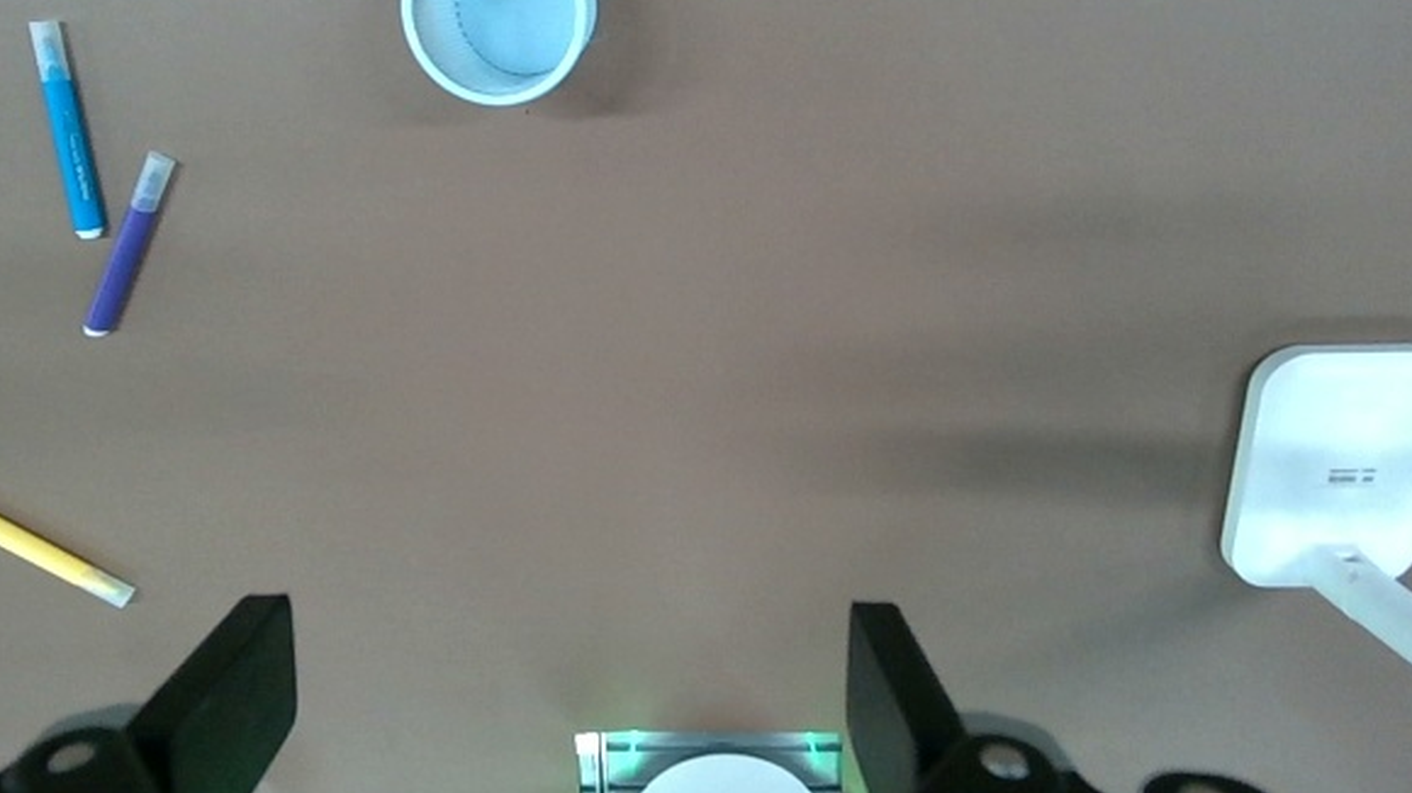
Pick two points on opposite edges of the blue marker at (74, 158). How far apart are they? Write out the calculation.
Actual size ≈ 13.1 cm
Endpoints: (43, 23), (92, 236)
Apparent size = √((92 - 43)² + (236 - 23)²) = 219 px
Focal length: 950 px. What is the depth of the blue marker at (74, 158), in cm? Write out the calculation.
Depth = focal length × actual size / apparent size = 950 × 13.1 / 219 = 56.8 cm
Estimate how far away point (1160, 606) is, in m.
0.651
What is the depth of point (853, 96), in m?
0.556
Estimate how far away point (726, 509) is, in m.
0.641
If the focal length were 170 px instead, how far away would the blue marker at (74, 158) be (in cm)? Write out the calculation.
Depth = focal length × actual size / apparent size = 170 × 13.1 / 219 = 10.2 cm
